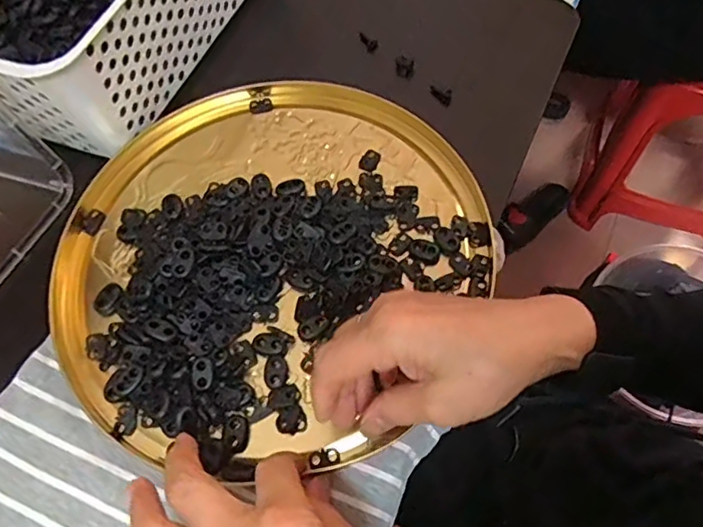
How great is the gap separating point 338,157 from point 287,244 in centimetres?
8.9

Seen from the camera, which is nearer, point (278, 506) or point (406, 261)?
point (278, 506)

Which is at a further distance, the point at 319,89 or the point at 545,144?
the point at 545,144

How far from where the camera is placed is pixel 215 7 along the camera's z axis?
502mm

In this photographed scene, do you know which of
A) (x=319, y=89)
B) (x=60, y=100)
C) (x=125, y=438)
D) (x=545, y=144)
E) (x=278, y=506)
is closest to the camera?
(x=278, y=506)

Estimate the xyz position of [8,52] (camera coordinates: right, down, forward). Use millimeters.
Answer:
(-279, -173, 497)

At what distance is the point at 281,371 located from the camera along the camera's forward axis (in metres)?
0.377

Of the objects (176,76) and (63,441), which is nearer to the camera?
(63,441)

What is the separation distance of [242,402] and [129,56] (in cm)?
25.6

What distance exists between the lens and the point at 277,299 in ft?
1.319

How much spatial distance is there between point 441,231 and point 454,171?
5.3 cm

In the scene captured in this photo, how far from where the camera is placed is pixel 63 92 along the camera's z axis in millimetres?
406

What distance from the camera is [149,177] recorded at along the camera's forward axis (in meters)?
0.452

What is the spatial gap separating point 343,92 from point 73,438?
311mm

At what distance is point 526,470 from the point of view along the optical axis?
48.7cm

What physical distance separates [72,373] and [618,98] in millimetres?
1355

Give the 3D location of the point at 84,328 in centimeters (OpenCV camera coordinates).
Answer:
(-17.7, 4.3, 40.0)

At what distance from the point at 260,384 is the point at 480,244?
17.6cm

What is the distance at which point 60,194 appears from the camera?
453mm

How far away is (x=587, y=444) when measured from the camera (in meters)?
0.463

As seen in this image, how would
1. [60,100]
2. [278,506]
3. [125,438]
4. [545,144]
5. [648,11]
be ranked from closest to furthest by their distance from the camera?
1. [278,506]
2. [125,438]
3. [60,100]
4. [648,11]
5. [545,144]

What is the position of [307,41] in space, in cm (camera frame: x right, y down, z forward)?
(-4.6, -23.6, 62.3)

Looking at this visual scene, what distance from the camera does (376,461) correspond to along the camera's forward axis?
0.349 m
